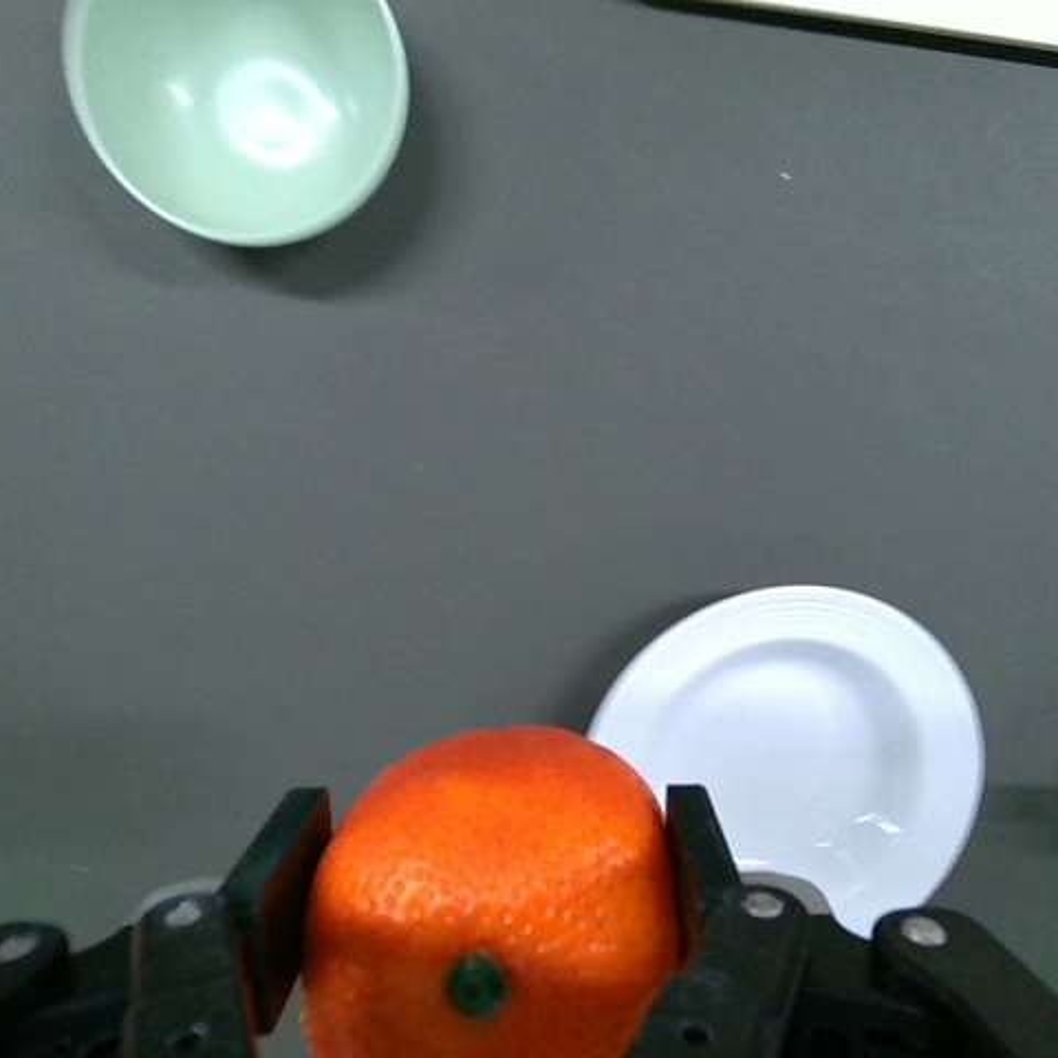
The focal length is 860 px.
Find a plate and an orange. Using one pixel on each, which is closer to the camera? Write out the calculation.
Plate: pixel (818, 710), depth ~ 47.5 cm
Orange: pixel (490, 904), depth ~ 12.2 cm
Depths: 12.2 < 47.5
Closer to the camera: orange
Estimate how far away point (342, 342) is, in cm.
42.5
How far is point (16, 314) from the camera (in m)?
0.407
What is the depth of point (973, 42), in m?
0.436
